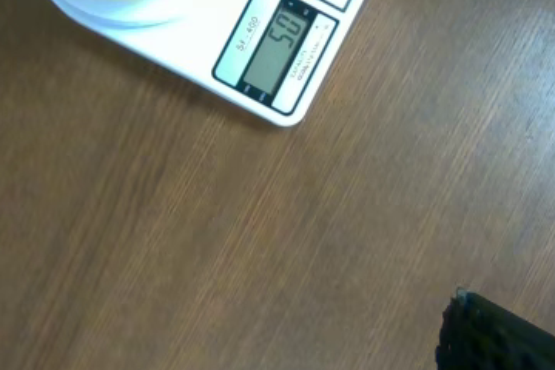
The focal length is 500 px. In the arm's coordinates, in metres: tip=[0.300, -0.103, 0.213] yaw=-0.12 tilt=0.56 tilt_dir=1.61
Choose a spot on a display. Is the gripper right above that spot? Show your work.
Display: pixel (276, 47)
Spot straight below the gripper: (250, 226)
Offset right in the image: about 0.017 m
Offset up in the image: about 0.110 m
Image right, in the arm's axes = (cos(yaw), sin(yaw)) = (cos(-0.12), sin(-0.12)) = (0.993, -0.120)
Image up, in the arm's axes = (-sin(yaw), cos(yaw)) = (0.120, 0.993)
Move = offset right * image right + offset up * image up = 0.017 * (0.993, -0.120) + 0.110 * (0.120, 0.993) = (0.030, 0.107) m
Target = tip + move = (0.300, -0.103) + (0.030, 0.107) = (0.330, 0.004) m
Distance to move = sqrt(0.030^2 + 0.107^2) = 0.111 m
Lined up (within 0.02 m)? 0.111 >= 0.02, so no
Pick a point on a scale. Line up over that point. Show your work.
Scale: pixel (245, 30)
Spot straight below the gripper: (250, 226)
Offset right in the image: about -0.002 m
Offset up in the image: about 0.120 m
Image right, in the arm's axes = (cos(yaw), sin(yaw)) = (cos(-0.12), sin(-0.12)) = (0.993, -0.120)
Image up, in the arm's axes = (-sin(yaw), cos(yaw)) = (0.120, 0.993)
Move = offset right * image right + offset up * image up = -0.002 * (0.993, -0.120) + 0.120 * (0.120, 0.993) = (0.012, 0.119) m
Target = tip + move = (0.300, -0.103) + (0.012, 0.119) = (0.312, 0.016) m
Distance to move = sqrt(0.012^2 + 0.119^2) = 0.120 m
Lined up to begin with (within 0.02 m)? 0.120 >= 0.02, so no
